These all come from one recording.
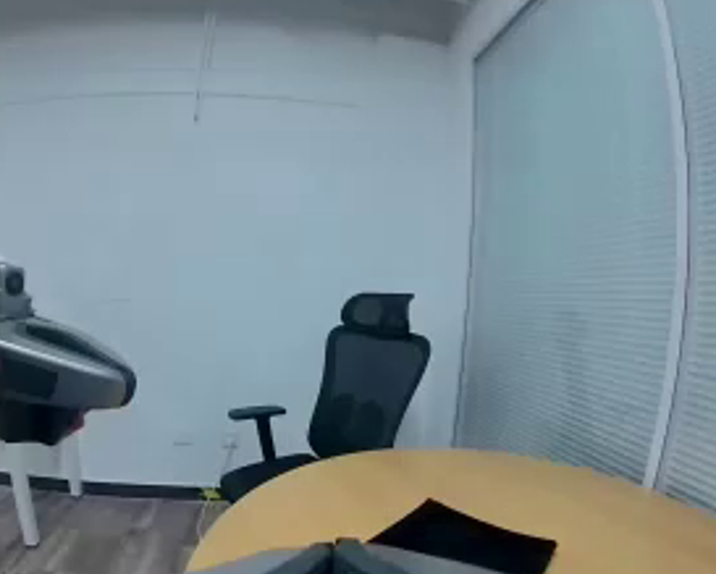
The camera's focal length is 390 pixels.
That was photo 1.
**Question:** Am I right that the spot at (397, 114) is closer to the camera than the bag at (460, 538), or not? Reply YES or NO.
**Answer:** NO

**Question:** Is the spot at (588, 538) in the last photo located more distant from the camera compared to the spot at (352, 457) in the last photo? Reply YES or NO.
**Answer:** NO

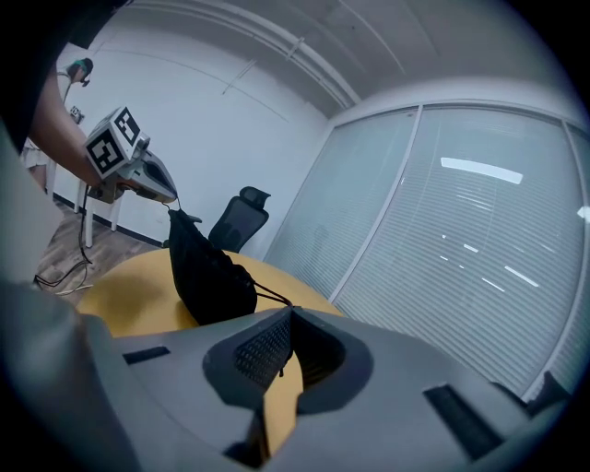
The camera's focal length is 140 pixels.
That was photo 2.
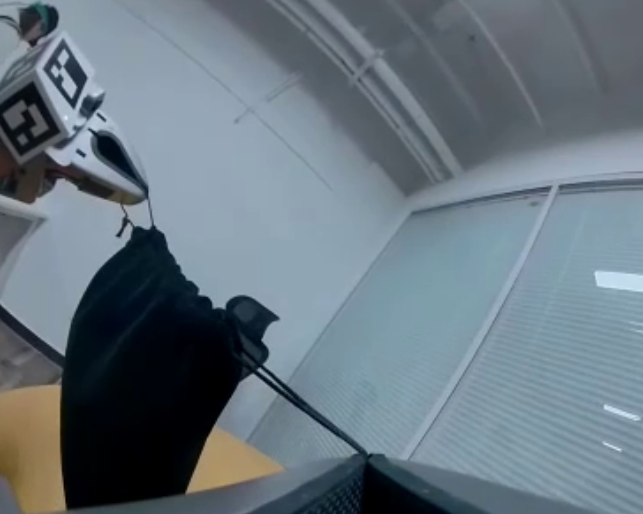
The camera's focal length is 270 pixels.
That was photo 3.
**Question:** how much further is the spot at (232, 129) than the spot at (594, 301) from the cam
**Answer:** Approximately 1.29 metres

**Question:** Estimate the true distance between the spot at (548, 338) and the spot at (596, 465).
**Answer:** Approximately 0.39 metres

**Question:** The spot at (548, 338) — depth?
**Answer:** Approximately 0.59 metres

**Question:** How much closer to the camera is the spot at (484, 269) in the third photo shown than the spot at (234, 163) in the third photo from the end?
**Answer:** 0.87 metres

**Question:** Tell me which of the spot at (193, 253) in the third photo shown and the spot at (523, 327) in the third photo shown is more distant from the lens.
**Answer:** The spot at (193, 253) in the third photo shown

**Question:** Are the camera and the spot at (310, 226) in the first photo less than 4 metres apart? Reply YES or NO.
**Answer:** YES

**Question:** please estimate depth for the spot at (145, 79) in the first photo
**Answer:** Approximately 1.80 metres

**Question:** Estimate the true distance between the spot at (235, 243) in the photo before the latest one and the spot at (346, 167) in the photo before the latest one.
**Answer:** Approximately 1.21 metres

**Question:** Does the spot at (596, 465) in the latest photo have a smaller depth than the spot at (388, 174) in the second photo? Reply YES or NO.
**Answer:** YES

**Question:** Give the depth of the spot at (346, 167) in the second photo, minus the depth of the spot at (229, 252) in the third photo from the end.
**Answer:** -0.73 metres

